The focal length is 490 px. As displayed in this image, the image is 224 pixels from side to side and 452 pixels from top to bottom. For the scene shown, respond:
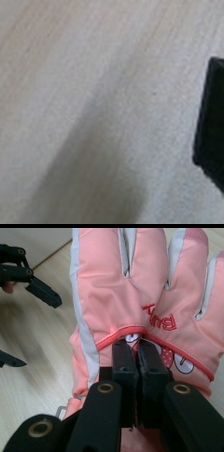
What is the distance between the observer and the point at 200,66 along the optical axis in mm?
140

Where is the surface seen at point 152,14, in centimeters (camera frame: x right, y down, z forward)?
(1.0, -2.6, 13.9)

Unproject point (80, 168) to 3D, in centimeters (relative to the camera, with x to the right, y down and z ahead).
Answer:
(-0.8, 1.3, 12.1)

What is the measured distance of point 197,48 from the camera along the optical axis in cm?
14.1

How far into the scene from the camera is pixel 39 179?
0.385 ft

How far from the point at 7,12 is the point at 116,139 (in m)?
0.042

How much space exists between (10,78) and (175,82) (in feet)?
0.140

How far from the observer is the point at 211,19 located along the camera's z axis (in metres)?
0.144

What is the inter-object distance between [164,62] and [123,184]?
34mm

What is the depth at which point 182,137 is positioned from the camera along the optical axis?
133mm

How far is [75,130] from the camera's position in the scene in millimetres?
123

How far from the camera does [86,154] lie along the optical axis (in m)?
0.123

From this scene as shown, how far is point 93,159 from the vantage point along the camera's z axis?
0.123 metres

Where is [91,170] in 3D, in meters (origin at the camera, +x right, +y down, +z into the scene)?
(-0.005, 0.014, 0.122)

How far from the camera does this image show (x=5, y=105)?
0.119m

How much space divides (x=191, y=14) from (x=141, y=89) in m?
0.027

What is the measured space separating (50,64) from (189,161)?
4.1cm
